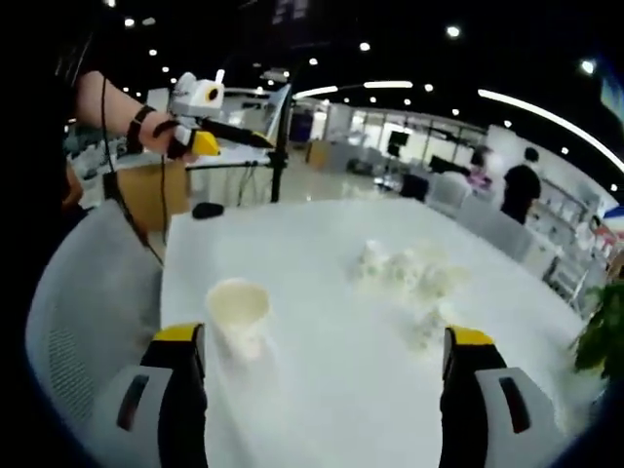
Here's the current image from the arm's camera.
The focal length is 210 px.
camera range to point (289, 223): 58 cm.
camera range to point (254, 363): 22 cm.
camera range to point (397, 281): 37 cm.
camera range to point (422, 155): 529 cm.
